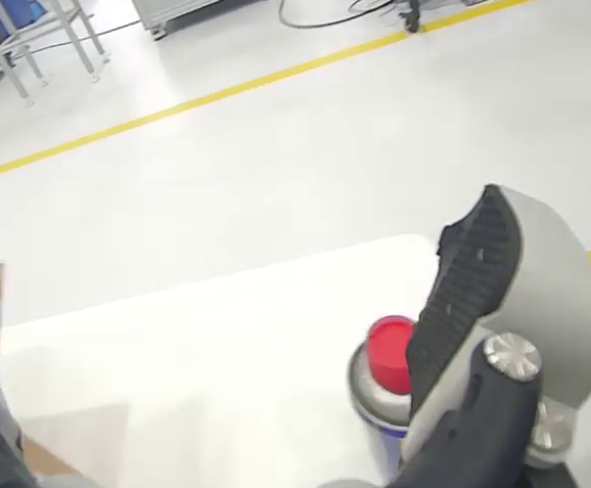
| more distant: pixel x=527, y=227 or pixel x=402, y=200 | pixel x=402, y=200 |
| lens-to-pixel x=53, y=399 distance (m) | 0.55 |
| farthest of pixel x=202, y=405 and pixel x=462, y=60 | pixel x=462, y=60 |
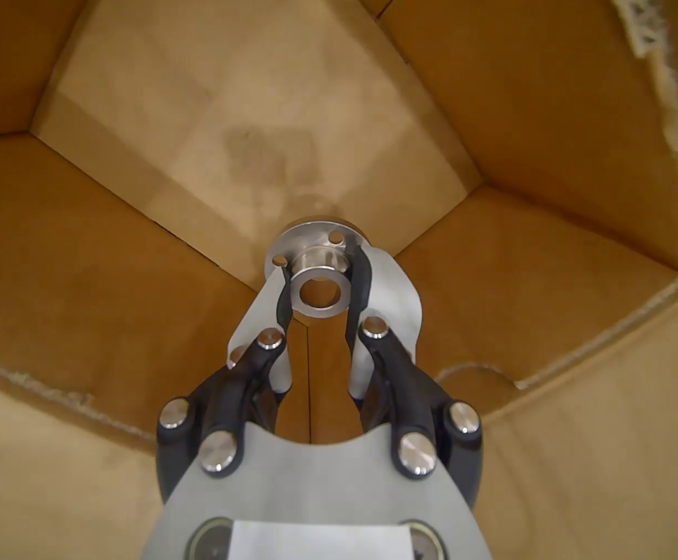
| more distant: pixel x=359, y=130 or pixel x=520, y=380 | pixel x=359, y=130 |
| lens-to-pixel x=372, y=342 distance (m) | 0.09 |
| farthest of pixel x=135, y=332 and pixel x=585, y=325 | pixel x=135, y=332 |
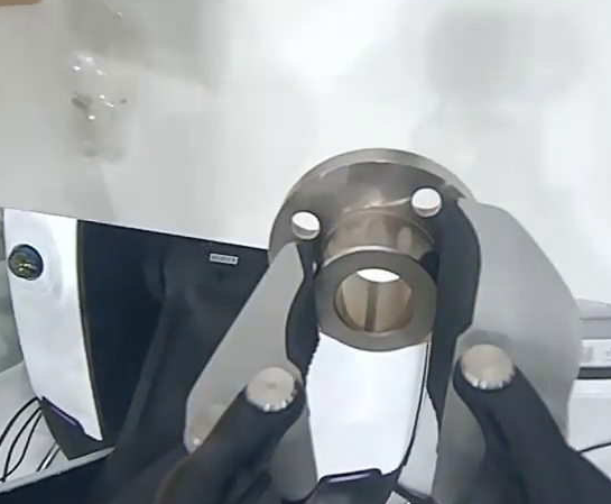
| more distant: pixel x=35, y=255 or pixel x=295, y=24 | pixel x=35, y=255 |
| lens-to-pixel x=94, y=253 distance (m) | 0.73 |
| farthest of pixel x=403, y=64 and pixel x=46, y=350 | pixel x=46, y=350 |
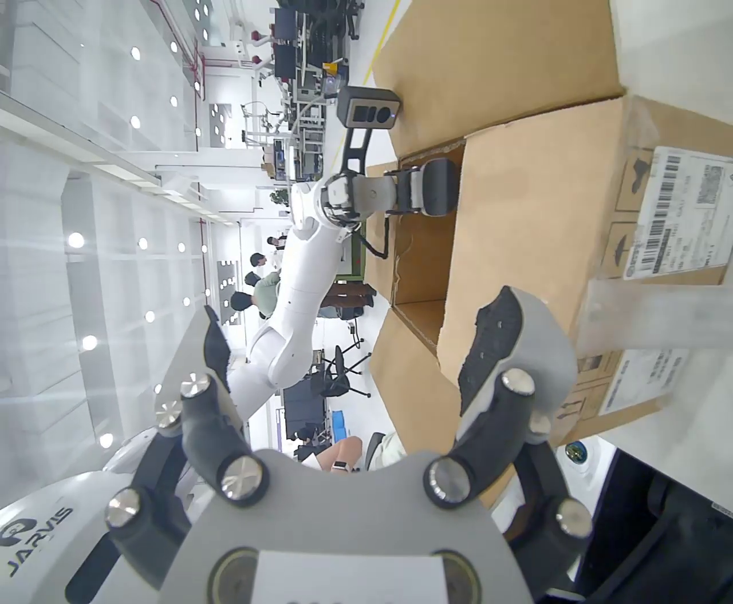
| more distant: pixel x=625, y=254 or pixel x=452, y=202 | pixel x=452, y=202 |
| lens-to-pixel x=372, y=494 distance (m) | 0.06 |
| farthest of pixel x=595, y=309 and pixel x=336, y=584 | pixel x=595, y=309 |
